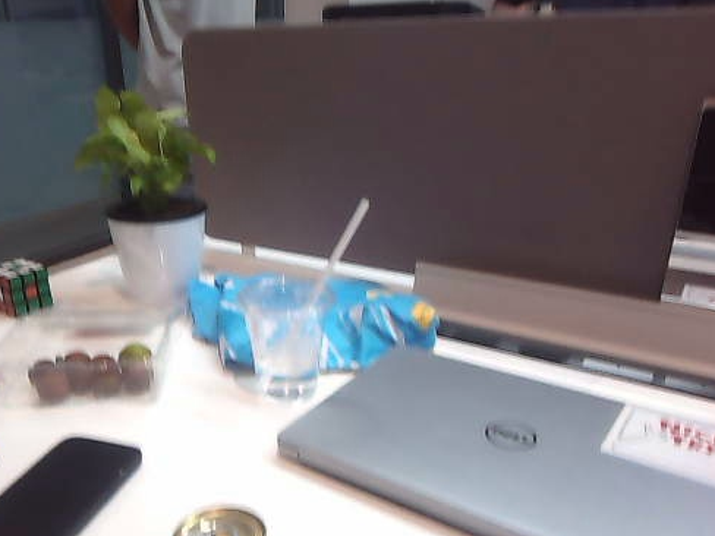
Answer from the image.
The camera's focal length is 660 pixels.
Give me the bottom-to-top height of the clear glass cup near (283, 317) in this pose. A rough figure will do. approx. 11 centimetres
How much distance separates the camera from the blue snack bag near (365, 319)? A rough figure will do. approx. 75 centimetres
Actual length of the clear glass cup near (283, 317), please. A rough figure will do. approx. 12 centimetres
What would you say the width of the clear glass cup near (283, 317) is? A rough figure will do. approx. 7 centimetres
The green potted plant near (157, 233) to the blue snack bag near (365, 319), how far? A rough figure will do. approx. 29 centimetres
